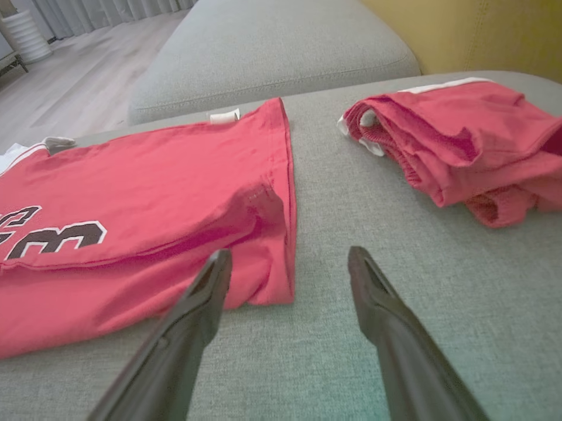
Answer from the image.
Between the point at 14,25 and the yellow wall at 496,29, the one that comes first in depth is the yellow wall at 496,29.
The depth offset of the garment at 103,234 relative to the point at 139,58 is -181.8 centimetres.
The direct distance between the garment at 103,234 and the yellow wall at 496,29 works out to 55.3 centimetres.
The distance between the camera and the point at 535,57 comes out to 42.1 centimetres.
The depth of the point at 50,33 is 317.5 centimetres.
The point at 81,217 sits 23.0 centimetres from the camera.
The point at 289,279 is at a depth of 15.8 centimetres.
